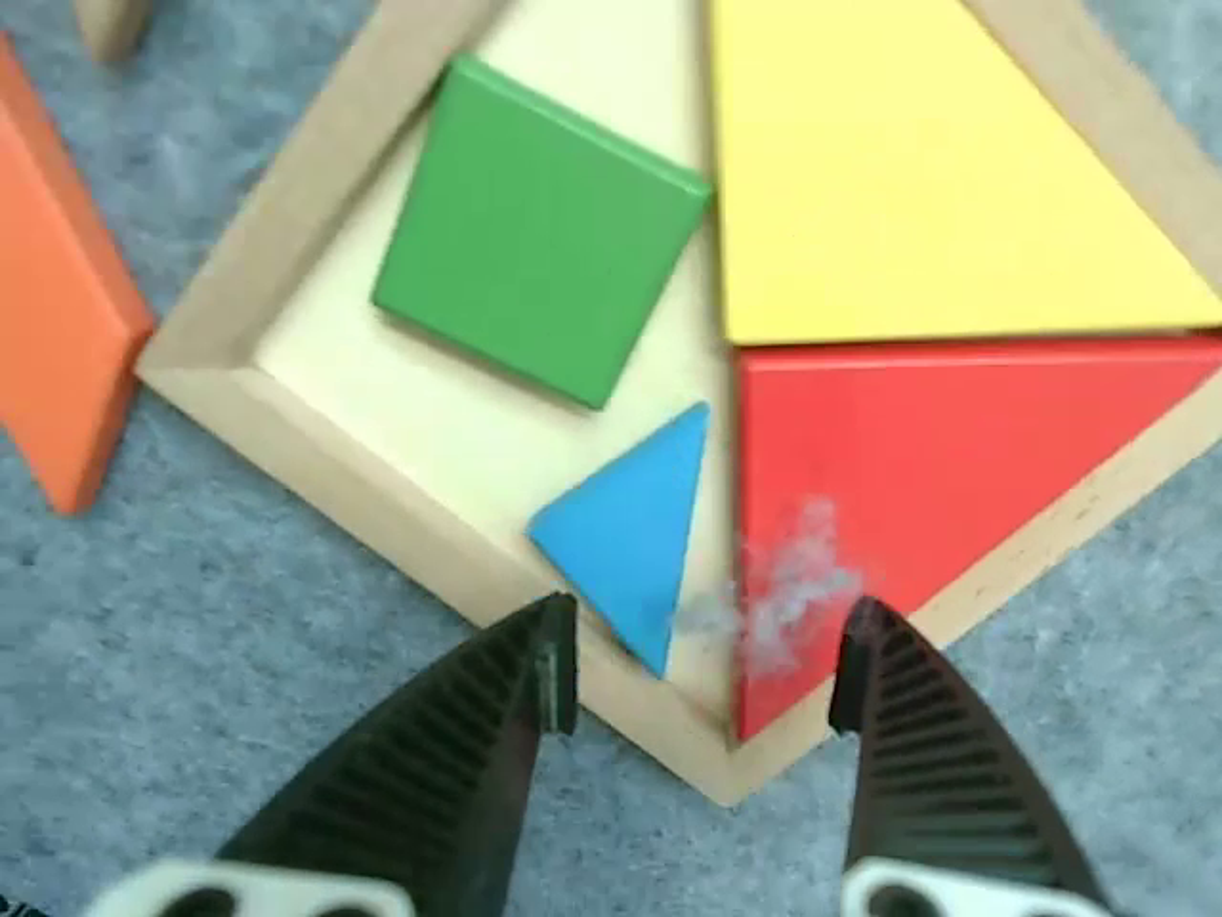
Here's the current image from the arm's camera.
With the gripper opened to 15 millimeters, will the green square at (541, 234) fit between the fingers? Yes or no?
no
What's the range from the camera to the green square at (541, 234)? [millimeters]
114 millimeters
